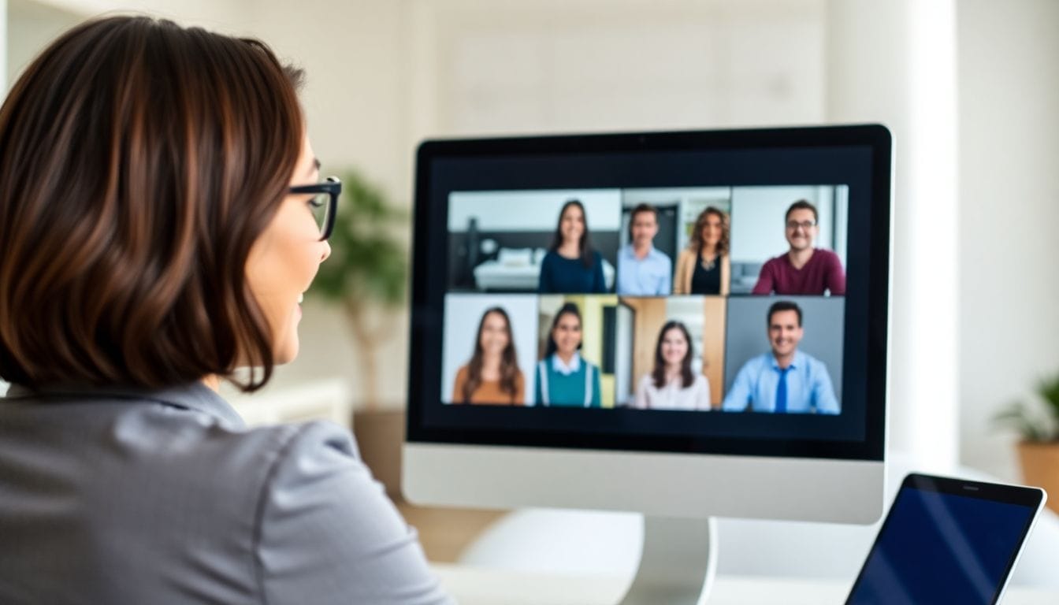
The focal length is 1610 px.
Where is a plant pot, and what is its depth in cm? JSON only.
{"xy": [381, 445], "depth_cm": 392.6}
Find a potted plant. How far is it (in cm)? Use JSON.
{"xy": [368, 307], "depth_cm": 431.7}
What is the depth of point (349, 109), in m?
4.374
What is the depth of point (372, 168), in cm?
434.2
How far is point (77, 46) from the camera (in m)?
1.419
